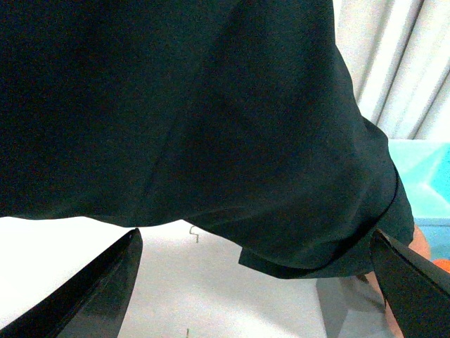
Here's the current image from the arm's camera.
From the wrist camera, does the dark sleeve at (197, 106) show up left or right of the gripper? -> Left
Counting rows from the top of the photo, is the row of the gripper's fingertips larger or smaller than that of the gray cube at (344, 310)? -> Smaller
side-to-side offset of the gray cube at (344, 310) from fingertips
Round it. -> Right by 11 cm
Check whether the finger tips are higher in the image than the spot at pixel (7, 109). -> No
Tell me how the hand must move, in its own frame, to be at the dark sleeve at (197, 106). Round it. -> Left by 2 cm, up by 4 cm, forward by 1 cm
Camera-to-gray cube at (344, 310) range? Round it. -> 28 cm
